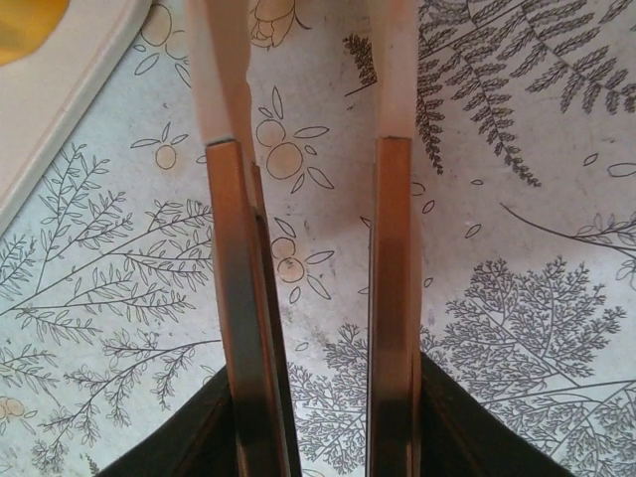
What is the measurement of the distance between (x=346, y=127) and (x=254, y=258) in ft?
0.206

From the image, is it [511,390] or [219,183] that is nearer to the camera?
[219,183]

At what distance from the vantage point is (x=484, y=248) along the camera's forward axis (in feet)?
0.393

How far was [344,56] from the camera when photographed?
0.380 ft

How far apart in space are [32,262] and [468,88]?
0.568 feet

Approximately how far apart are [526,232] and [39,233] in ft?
0.578

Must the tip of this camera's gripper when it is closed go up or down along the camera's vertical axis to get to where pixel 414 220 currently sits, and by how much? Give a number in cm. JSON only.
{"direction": "up", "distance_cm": 3.9}

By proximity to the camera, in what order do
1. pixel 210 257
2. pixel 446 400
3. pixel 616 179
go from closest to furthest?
1. pixel 446 400
2. pixel 616 179
3. pixel 210 257

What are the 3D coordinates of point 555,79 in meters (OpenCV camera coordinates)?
(0.066, -0.045, 0.107)

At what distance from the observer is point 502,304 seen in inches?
4.81

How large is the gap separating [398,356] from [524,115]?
0.081 m

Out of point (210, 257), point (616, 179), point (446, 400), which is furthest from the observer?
point (210, 257)

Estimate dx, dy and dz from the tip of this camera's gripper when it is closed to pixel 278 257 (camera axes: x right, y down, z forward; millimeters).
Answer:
(-16, -27, 38)

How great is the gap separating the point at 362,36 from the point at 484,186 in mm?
58

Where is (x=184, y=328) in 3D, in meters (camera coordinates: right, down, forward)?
(-0.051, 0.033, 0.147)

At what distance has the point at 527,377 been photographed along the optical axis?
0.412 ft

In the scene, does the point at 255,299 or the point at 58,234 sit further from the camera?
the point at 58,234

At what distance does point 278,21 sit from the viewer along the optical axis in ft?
0.385

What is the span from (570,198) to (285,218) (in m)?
0.087

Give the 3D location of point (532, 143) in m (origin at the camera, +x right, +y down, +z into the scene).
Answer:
(0.062, -0.029, 0.111)

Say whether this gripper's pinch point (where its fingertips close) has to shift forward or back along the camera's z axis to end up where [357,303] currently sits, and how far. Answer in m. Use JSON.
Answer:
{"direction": "forward", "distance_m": 0.036}

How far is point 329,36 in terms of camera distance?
0.379 feet

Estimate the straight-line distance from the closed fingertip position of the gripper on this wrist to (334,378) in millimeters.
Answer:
47

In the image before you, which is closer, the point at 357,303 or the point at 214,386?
the point at 214,386

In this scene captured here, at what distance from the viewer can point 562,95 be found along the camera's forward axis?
0.351 feet

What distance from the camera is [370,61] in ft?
0.377

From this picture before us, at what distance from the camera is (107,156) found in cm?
13.8
